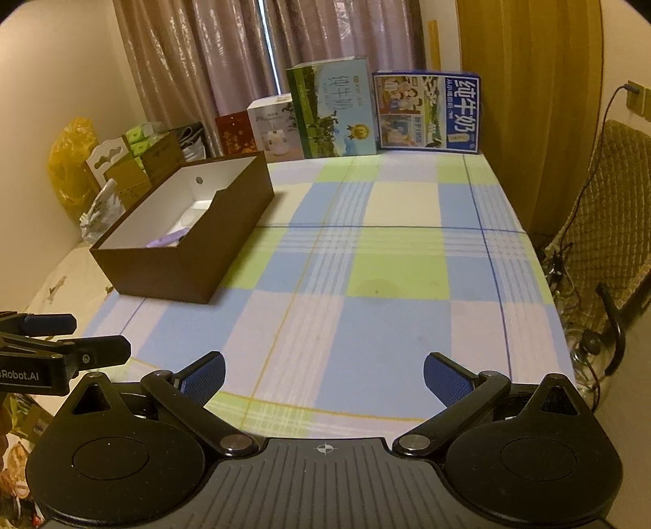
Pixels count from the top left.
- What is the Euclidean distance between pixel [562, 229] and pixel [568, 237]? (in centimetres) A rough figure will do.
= 5
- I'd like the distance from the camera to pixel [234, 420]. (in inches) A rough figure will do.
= 12
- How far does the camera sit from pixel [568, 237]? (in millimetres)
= 764
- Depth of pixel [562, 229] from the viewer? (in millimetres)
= 802
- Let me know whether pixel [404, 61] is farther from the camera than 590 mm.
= yes
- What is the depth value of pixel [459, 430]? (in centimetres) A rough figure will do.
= 6
